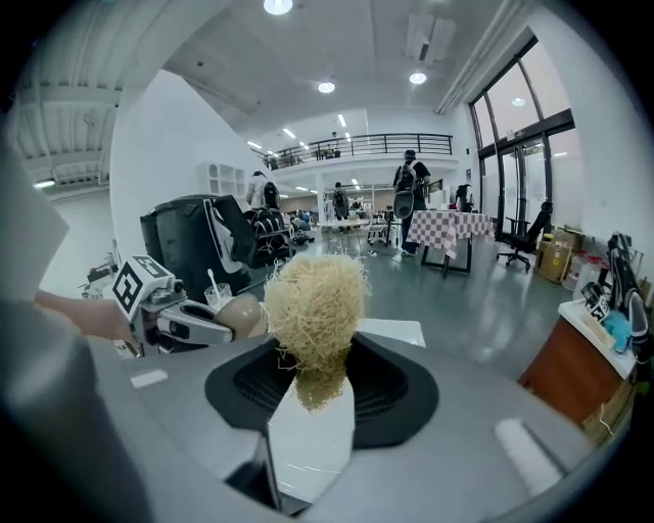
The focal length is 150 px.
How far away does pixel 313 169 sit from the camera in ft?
19.302

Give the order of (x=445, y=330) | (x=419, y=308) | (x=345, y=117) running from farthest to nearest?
(x=345, y=117) > (x=419, y=308) > (x=445, y=330)

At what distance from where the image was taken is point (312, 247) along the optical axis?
12.031 feet

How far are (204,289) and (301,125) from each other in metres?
7.268

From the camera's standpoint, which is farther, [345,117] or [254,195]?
[345,117]

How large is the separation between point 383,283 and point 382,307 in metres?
0.474

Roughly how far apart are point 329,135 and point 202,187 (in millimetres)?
6014

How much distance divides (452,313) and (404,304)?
427mm

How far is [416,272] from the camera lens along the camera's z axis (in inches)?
73.12

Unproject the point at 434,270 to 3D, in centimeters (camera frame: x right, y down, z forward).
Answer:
(153.4, 19.5, 185.3)

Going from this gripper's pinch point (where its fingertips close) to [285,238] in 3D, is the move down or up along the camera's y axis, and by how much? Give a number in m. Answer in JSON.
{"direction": "up", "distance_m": 0.229}

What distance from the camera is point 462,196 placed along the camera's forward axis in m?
3.802

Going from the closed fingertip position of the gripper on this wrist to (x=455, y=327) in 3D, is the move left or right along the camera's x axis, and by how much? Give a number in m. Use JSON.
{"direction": "right", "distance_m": 1.006}

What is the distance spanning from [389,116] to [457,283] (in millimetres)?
6645

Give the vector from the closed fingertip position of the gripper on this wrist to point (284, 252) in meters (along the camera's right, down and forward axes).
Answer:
(-0.367, -0.084, 1.396)

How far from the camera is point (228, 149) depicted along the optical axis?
8.903 feet

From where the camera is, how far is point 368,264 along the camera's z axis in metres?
2.311

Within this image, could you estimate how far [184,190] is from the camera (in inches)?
77.42

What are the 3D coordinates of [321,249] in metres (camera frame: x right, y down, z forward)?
(-0.029, -0.137, 3.415)

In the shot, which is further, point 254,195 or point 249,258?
point 254,195

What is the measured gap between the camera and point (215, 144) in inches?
93.36

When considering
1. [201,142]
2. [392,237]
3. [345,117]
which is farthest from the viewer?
[345,117]

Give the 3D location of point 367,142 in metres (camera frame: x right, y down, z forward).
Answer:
(1.789, -4.543, 5.285)

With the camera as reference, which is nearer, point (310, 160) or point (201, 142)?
point (201, 142)

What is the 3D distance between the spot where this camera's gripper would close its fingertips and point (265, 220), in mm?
1324

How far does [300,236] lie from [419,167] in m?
3.140

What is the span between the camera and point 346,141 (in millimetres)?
5606
